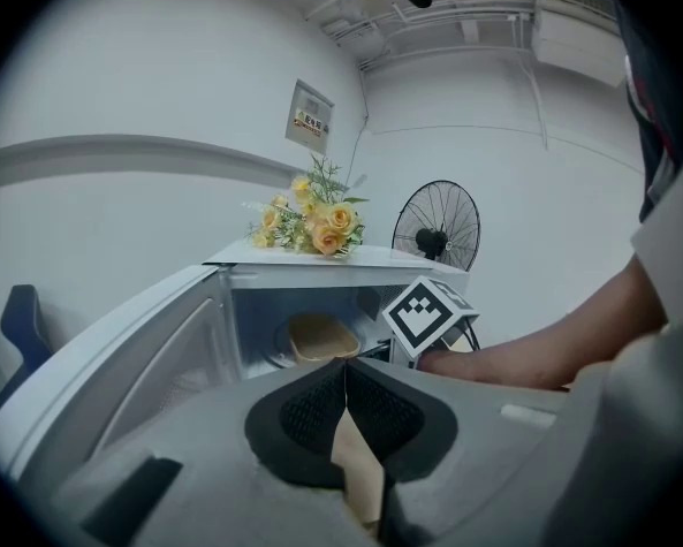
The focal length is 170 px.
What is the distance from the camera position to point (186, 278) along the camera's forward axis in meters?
0.118

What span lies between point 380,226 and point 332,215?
1.583m

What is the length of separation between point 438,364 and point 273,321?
1.289 feet

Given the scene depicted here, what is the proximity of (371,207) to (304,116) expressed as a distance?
1038 mm

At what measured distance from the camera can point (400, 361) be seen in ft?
0.533

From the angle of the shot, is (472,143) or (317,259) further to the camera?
(472,143)

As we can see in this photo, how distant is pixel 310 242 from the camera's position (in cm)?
25.5

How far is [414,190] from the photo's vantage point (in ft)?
4.710

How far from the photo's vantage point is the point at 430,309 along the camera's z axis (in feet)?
0.535

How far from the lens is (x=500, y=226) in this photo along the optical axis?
1.044 metres

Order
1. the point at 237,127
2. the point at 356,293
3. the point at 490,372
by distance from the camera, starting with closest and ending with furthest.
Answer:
the point at 490,372
the point at 356,293
the point at 237,127

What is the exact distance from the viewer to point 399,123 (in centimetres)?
138.6

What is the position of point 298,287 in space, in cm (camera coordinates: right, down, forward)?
(-5.5, 1.8, 21.9)

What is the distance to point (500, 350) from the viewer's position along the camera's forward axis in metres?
0.132

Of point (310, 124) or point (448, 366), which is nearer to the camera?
point (448, 366)

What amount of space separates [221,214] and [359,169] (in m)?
1.405

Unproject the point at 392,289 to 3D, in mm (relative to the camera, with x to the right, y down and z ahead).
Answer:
(106, 34, 354)

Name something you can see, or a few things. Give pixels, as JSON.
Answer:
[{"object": "container", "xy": [319, 339]}]
